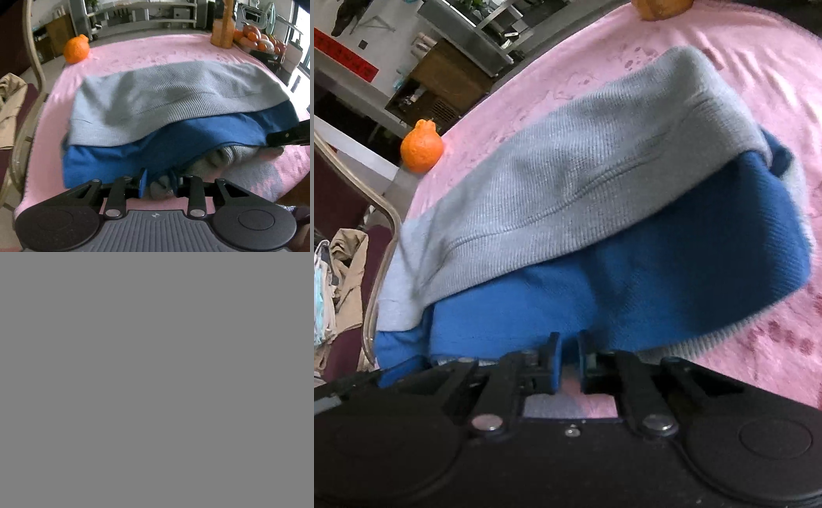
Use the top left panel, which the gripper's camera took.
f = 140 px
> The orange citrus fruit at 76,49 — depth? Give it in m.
0.354 m
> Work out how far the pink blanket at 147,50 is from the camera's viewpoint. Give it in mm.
402 mm
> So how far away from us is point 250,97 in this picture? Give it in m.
0.223 m
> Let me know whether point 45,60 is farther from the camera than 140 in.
no
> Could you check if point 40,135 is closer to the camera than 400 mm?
yes
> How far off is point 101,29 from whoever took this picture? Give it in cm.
159.2 cm
